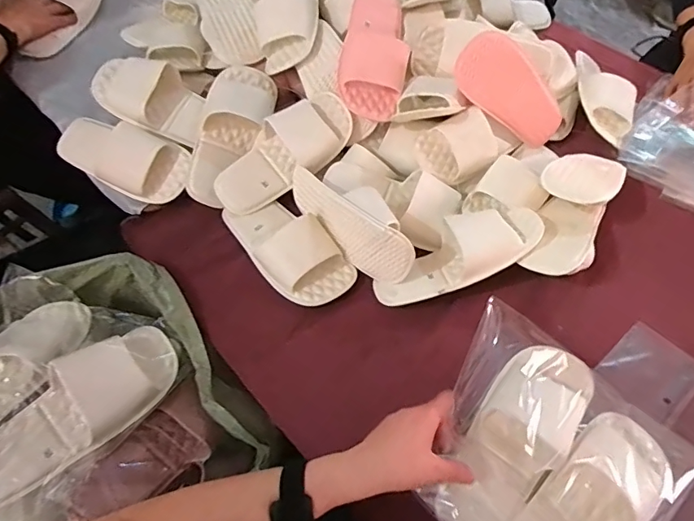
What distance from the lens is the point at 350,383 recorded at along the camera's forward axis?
1.950 ft

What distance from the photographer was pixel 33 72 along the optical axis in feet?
3.180

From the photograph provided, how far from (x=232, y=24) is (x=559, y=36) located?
2.471 ft

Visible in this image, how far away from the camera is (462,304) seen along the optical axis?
1.981 ft

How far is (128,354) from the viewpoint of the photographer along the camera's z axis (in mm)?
601

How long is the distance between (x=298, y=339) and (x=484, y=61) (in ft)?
1.551

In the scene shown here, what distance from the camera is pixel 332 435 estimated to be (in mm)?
577

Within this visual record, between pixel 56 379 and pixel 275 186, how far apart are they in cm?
37.7

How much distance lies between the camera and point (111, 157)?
2.522ft

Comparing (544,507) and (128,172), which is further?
(128,172)

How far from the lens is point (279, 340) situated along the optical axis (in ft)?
2.053

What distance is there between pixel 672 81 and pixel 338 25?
0.676m

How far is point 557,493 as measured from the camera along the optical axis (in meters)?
0.467

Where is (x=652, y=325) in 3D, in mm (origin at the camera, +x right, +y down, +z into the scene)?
(413, 87, 610)

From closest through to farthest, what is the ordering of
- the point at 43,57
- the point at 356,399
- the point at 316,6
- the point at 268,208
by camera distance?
the point at 356,399 → the point at 268,208 → the point at 316,6 → the point at 43,57

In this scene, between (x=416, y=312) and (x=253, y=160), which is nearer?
(x=416, y=312)

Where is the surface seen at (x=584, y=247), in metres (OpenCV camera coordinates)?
(0.311, -0.017, 0.599)

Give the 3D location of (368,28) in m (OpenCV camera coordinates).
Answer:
(0.035, -0.372, 0.762)

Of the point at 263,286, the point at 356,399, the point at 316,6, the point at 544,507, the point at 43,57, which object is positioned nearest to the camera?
the point at 544,507

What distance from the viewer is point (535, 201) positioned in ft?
2.363

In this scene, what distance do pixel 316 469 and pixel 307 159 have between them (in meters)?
0.457

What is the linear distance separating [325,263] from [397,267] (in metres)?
0.105

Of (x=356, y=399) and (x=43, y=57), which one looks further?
(x=43, y=57)
